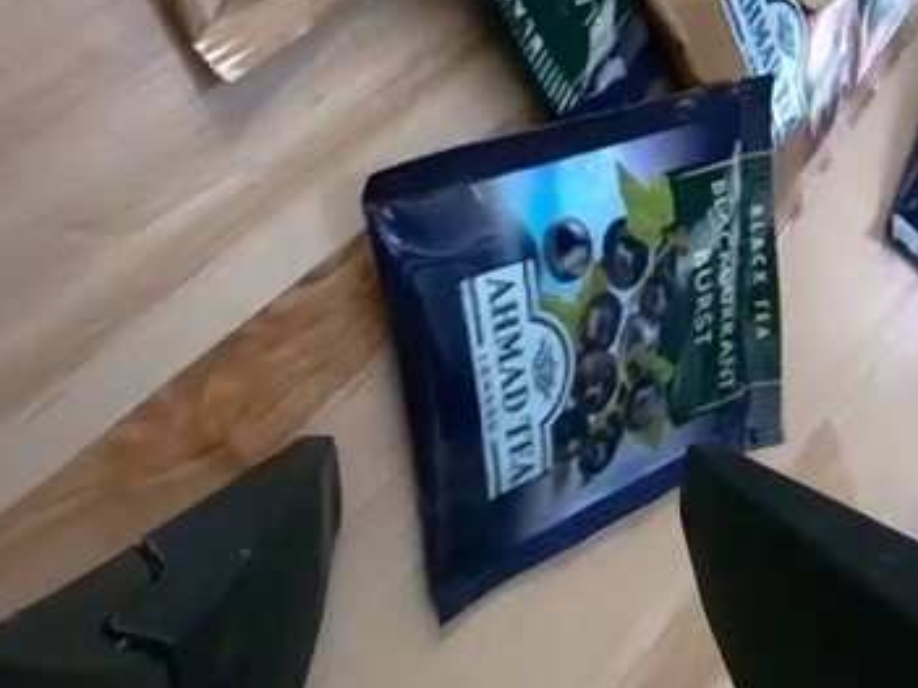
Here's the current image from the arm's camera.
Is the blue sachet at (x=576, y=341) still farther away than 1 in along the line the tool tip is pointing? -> nope
